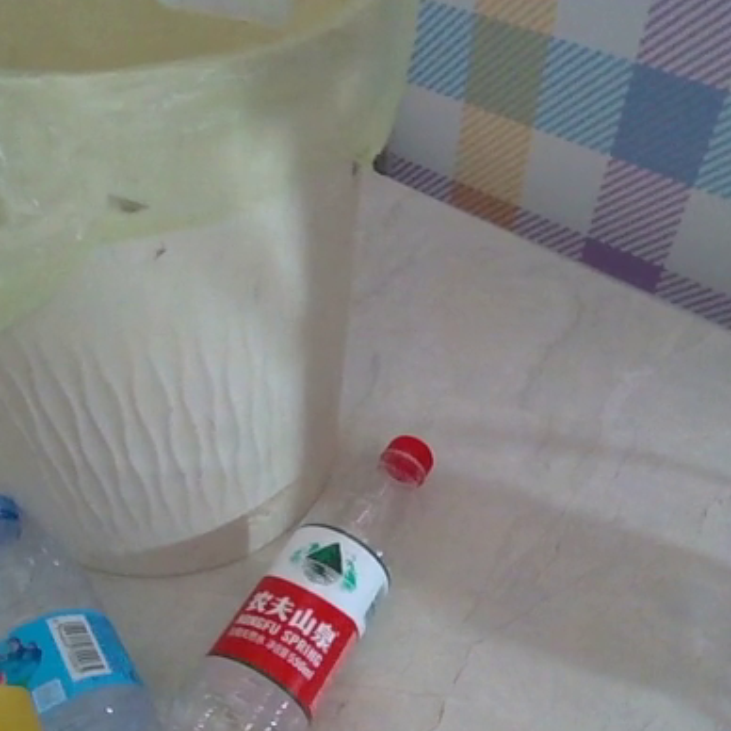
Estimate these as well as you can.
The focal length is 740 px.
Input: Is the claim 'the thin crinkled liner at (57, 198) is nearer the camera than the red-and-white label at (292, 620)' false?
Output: no
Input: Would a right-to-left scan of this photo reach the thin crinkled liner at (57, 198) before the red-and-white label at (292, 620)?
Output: no
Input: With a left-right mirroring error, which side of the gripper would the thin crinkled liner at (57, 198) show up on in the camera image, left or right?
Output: right
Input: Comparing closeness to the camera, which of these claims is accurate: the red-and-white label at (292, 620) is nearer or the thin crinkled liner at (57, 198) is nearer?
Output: the thin crinkled liner is nearer
